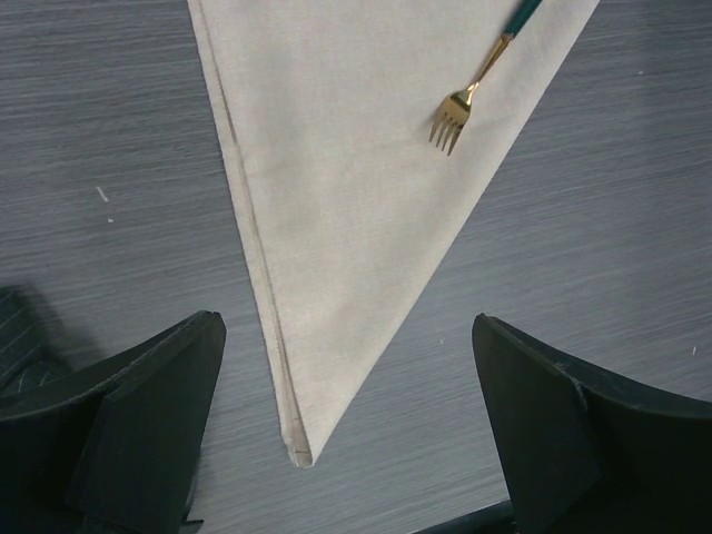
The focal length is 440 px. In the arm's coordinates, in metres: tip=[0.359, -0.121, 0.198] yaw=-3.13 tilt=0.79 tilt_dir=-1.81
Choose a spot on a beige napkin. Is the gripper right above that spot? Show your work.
Beige napkin: pixel (327, 89)
Where the gripper would land: (290, 265)
Gap right in the image: about 0.027 m
Gap up in the image: about 0.126 m
Image right, in the arm's axes = (cos(yaw), sin(yaw)) = (cos(-3.13), sin(-3.13)) = (-1.000, -0.012)
Image up, in the arm's axes = (-sin(yaw), cos(yaw)) = (0.012, -1.000)
Move = gap right * image right + gap up * image up = 0.027 * (-1.000, -0.012) + 0.126 * (0.012, -1.000) = (-0.025, -0.126) m
Goal = tip + move = (0.359, -0.121) + (-0.025, -0.126) = (0.334, -0.247) m
Distance to move = sqrt((-0.025)^2 + (-0.126)^2) = 0.128 m
Lined up (within 0.02 m)? 0.128 >= 0.02, so no
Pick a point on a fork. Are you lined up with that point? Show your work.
Fork: pixel (453, 111)
Where the gripper would land: (290, 265)
Gap right in the image: about 0.125 m
Gap up in the image: about 0.117 m
Image right, in the arm's axes = (cos(yaw), sin(yaw)) = (cos(-3.13), sin(-3.13)) = (-1.000, -0.012)
Image up, in the arm's axes = (-sin(yaw), cos(yaw)) = (0.012, -1.000)
Move = gap right * image right + gap up * image up = 0.125 * (-1.000, -0.012) + 0.117 * (0.012, -1.000) = (-0.124, -0.119) m
Goal = tip + move = (0.359, -0.121) + (-0.124, -0.119) = (0.235, -0.240) m
Distance to move = sqrt((-0.124)^2 + (-0.119)^2) = 0.172 m
Lined up (within 0.02 m)? 0.172 >= 0.02, so no
